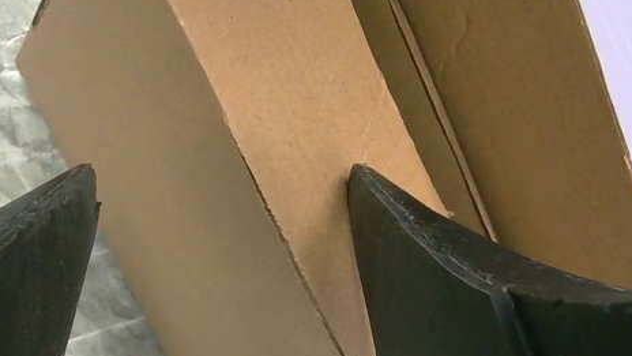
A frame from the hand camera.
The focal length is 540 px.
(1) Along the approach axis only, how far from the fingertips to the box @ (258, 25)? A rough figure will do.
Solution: 3 cm
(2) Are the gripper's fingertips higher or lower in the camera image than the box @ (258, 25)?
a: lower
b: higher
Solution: a
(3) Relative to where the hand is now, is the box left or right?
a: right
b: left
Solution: a
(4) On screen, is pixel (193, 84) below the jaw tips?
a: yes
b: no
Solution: b
